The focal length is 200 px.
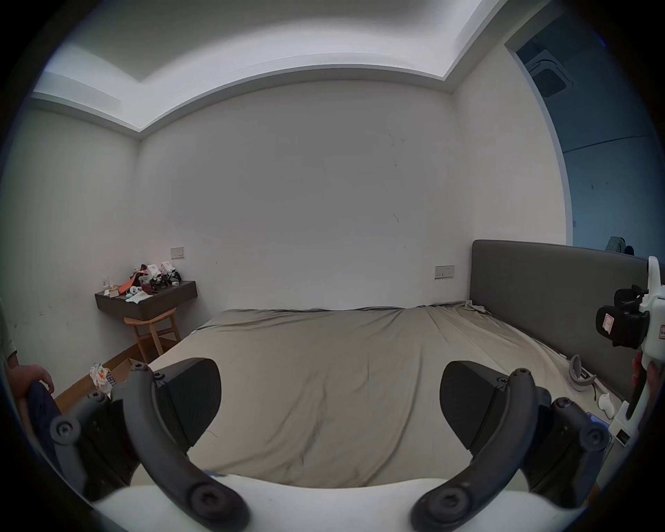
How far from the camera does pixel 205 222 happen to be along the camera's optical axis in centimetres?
129.8

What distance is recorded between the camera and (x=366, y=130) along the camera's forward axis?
1.169 meters

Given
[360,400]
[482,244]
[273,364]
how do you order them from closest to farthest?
1. [360,400]
2. [273,364]
3. [482,244]

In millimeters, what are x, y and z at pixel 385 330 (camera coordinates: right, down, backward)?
(290, 351, -1030)

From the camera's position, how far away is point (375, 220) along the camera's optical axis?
4.181ft

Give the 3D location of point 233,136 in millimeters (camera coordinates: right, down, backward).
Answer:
(-770, -1009, -1181)

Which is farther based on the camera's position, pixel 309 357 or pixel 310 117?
pixel 310 117

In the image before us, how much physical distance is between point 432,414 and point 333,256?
3.489 ft

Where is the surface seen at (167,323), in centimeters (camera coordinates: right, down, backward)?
(-130.9, 44.7, -115.8)

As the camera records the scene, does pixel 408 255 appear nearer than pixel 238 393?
No

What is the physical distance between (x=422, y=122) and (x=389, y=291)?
4.356 feet

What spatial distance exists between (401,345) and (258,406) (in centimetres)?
66.7

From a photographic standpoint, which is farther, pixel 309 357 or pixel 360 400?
pixel 309 357

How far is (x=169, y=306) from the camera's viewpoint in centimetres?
104.3

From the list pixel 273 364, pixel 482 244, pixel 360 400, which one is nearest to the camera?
pixel 360 400

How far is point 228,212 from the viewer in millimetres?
1284

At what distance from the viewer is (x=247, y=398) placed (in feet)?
1.745

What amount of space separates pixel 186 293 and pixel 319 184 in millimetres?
1295

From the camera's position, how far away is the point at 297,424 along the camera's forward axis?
439 mm

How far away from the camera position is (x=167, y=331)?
44.45 inches

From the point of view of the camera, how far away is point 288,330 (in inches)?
42.02

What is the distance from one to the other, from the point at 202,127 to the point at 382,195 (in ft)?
5.271

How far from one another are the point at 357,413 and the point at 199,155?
1.928 meters
